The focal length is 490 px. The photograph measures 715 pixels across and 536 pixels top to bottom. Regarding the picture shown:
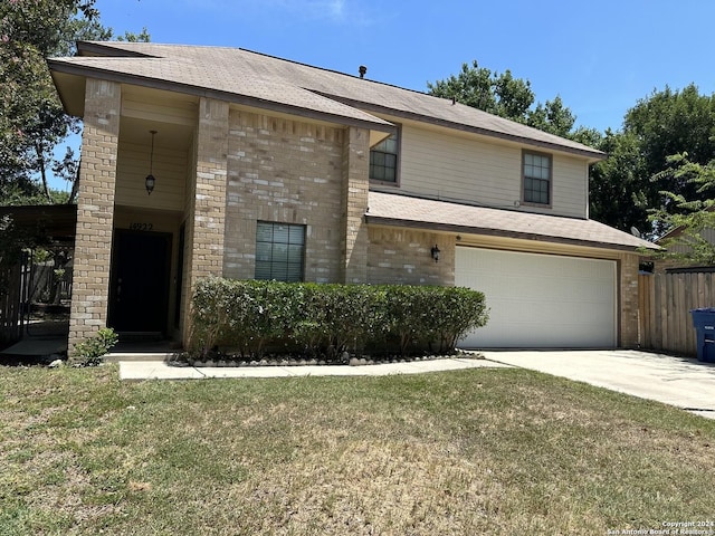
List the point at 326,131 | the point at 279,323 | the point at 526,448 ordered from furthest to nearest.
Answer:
the point at 326,131 > the point at 279,323 > the point at 526,448

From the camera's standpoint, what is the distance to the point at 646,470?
430cm

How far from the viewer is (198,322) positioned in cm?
820

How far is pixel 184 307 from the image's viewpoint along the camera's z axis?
9.18 metres

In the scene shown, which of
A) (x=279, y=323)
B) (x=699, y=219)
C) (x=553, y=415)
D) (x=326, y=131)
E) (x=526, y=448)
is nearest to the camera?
(x=526, y=448)

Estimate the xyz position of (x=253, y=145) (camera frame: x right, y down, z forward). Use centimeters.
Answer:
(-202, -236, 955)

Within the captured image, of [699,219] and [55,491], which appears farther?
[699,219]

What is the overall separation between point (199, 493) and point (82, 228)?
19.8 ft

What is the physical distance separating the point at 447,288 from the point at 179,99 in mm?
6341

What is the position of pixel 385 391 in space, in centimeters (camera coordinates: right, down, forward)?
(38, 164, 658)

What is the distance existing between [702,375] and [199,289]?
895 cm

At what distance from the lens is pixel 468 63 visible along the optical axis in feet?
102

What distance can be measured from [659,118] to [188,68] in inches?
1015

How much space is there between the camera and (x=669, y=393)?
717cm

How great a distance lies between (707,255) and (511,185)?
5368 millimetres

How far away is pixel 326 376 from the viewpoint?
744cm

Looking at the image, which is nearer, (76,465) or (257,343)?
(76,465)

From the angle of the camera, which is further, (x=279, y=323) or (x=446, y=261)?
(x=446, y=261)

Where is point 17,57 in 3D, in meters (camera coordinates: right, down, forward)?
(-8.45, -5.23, 12.28)

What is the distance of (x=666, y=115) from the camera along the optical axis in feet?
85.4

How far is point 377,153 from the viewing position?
12938 mm

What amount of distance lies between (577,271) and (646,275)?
199 centimetres

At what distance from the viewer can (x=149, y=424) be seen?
4809 mm
